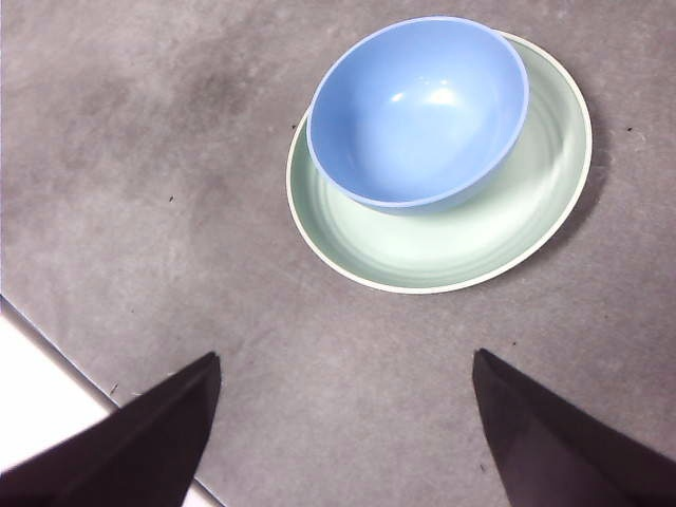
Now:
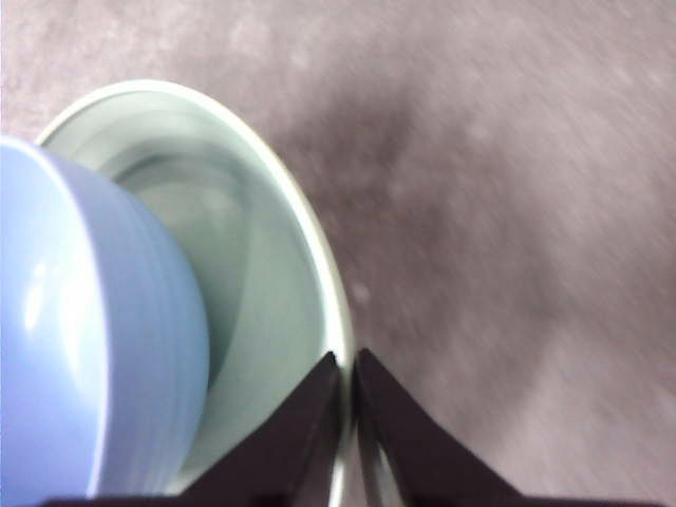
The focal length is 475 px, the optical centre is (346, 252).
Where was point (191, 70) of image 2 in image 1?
out of view
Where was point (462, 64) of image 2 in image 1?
out of view
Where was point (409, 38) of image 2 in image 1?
out of view
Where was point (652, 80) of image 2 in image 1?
[557, 14]
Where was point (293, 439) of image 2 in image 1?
on the gripper
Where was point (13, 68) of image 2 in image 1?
out of view
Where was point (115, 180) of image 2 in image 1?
out of view
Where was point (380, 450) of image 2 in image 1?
on the gripper
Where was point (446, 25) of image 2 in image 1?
out of view
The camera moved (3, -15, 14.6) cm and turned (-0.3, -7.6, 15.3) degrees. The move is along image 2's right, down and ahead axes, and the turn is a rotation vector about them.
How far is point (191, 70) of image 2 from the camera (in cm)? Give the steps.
In image 1: out of view, so can't triangulate
Estimated depth ≈ 33.3 cm
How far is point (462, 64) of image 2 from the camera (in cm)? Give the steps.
In image 1: out of view, so can't triangulate
Estimated depth ≈ 22.5 cm
